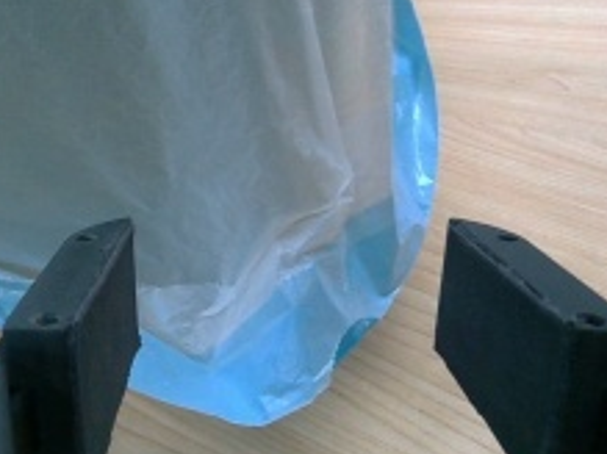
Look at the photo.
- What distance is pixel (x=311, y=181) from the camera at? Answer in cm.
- 14.7 centimetres
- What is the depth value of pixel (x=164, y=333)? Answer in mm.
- 158 millimetres
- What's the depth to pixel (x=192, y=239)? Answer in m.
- 0.150 metres
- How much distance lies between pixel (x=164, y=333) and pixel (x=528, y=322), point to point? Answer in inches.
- 4.0 inches
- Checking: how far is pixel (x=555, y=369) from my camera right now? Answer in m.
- 0.076 metres
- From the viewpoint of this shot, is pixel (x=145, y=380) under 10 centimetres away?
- no
